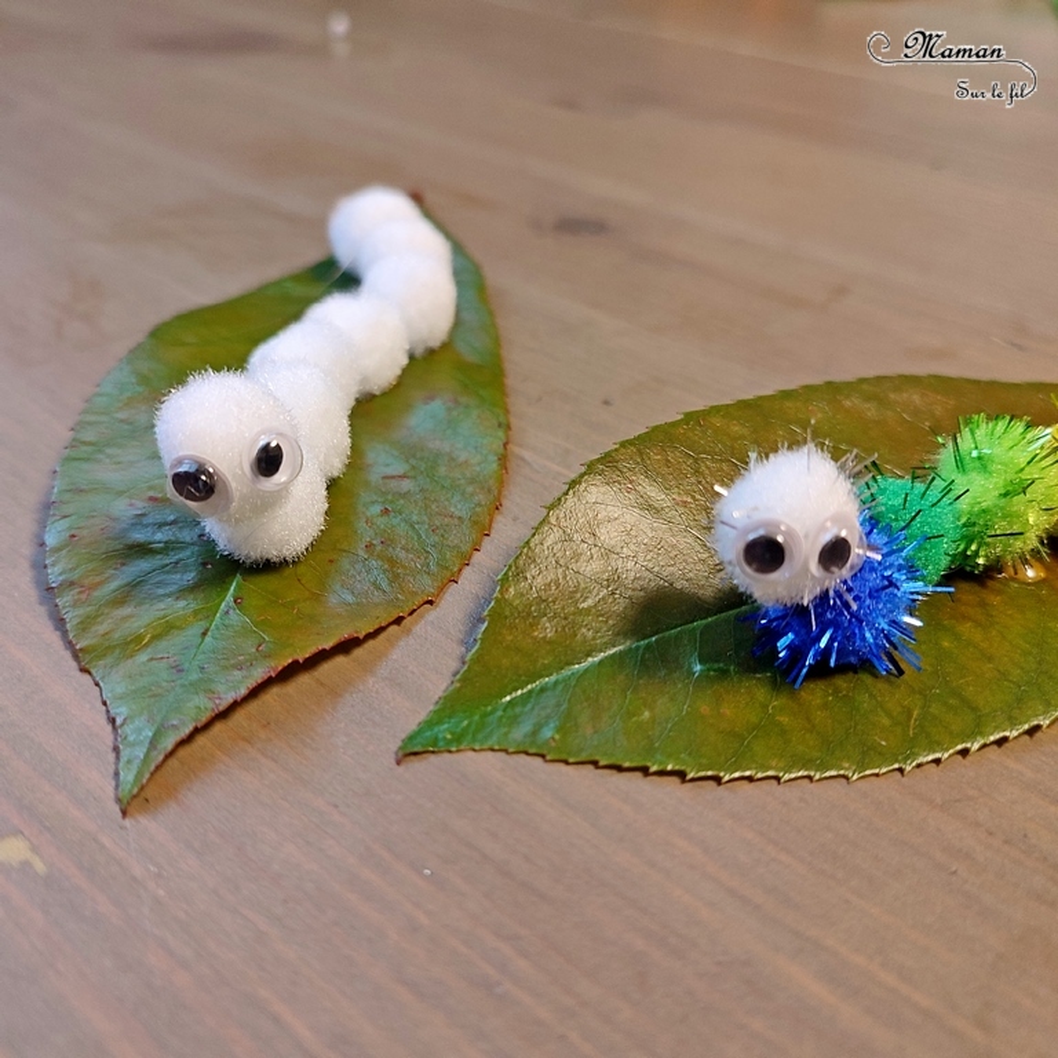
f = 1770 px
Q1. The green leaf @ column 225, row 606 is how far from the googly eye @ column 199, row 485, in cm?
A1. 1.1 cm

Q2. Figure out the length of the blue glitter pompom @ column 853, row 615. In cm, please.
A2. 1.3 cm

